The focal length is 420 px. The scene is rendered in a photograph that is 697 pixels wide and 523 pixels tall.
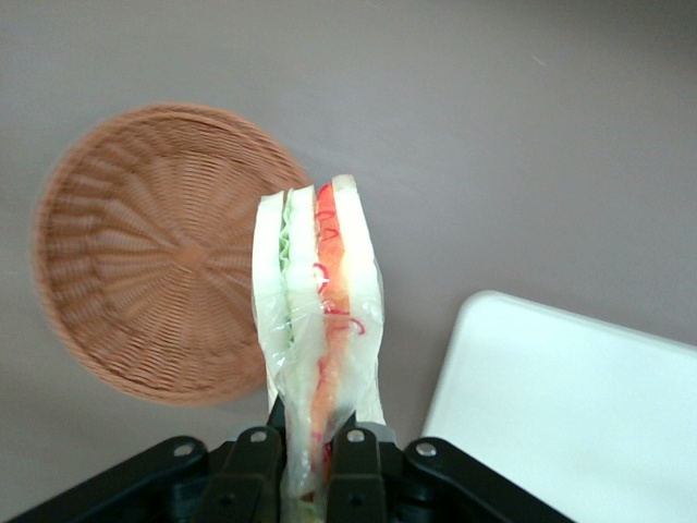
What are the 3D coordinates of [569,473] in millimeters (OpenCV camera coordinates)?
(244, 232, 472)

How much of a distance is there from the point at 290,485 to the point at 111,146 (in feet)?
1.325

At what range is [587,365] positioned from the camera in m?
0.462

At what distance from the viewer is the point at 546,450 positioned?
47.0 cm

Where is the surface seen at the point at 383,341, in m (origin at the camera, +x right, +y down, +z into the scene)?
(0.035, 0.082, 0.465)

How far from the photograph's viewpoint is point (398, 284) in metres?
0.460

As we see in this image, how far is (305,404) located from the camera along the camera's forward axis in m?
0.128

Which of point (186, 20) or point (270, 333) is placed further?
point (186, 20)

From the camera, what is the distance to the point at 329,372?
13.4cm

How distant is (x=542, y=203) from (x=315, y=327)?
38.9 centimetres

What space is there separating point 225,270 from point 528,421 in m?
0.371

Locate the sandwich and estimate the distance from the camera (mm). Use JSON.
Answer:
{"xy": [318, 316], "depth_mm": 142}

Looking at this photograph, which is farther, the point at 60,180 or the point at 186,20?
the point at 186,20

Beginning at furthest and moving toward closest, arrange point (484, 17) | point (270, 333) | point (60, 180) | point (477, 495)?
point (484, 17) > point (60, 180) > point (270, 333) > point (477, 495)

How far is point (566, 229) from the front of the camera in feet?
1.486

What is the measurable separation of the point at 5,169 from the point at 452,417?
1.833 feet

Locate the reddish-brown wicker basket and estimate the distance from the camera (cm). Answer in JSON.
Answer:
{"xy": [153, 256], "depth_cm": 44.7}

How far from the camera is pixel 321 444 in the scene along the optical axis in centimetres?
12.2

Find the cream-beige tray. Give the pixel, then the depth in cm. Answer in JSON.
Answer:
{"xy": [576, 420], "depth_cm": 46.7}

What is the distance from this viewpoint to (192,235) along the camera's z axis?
44.4 cm
